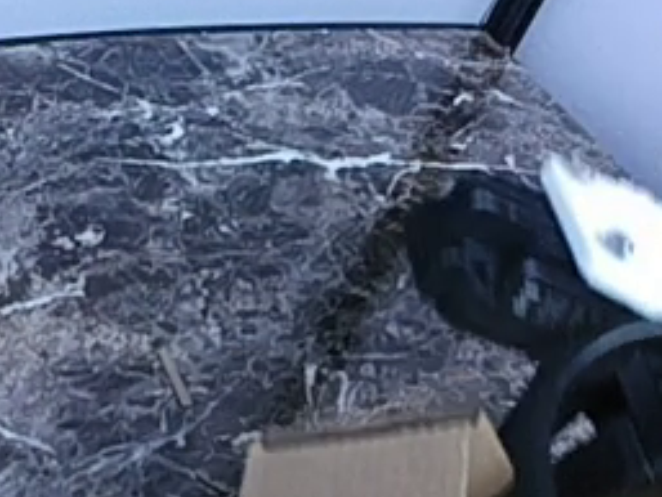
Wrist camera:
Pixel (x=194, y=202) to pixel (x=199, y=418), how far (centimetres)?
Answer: 14.0 centimetres.
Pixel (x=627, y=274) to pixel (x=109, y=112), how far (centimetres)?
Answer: 39.5 centimetres.
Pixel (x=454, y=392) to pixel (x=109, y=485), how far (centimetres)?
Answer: 18.4 centimetres.
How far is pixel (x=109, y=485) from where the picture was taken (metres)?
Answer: 0.335 metres.
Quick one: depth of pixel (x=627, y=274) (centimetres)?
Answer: 16.7 centimetres.
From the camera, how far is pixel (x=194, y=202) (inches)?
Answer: 18.6 inches.
